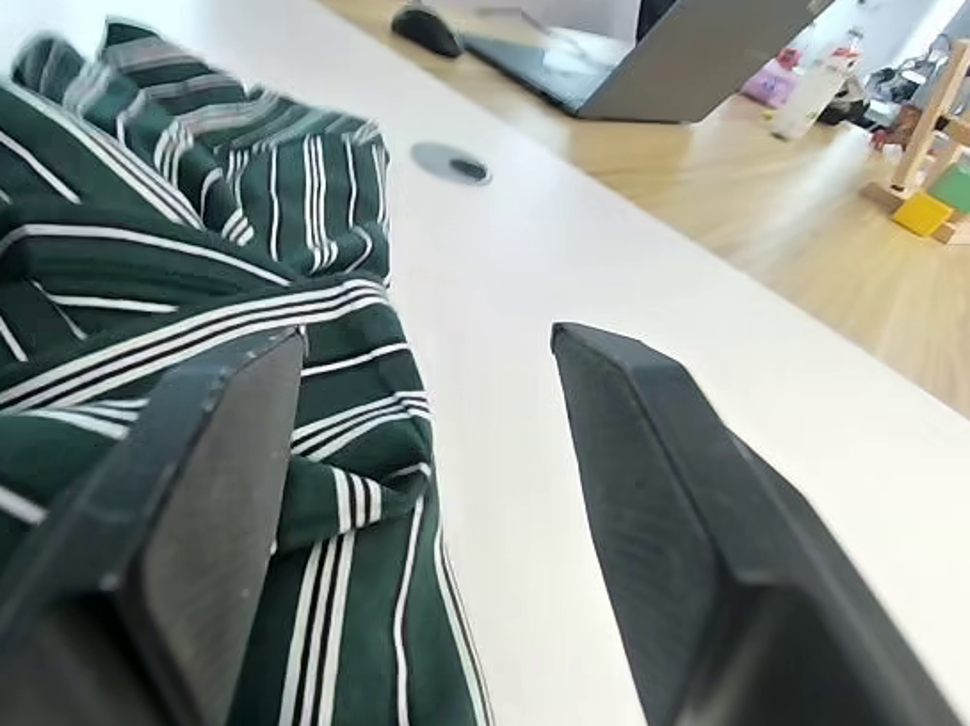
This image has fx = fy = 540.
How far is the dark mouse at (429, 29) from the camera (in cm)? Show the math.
Real size ≈ 8.6 cm
Edge pixels: (397, 13), (464, 46)
Size in the image = √((464 − 397)² + (46 − 13)²) = 75 px
Depth = focal length × real size ÷ size in the image = 540 × 8.6 ÷ 75 = 61.9 cm
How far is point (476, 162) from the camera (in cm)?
38.9
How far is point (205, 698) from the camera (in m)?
0.07
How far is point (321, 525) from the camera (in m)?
0.13
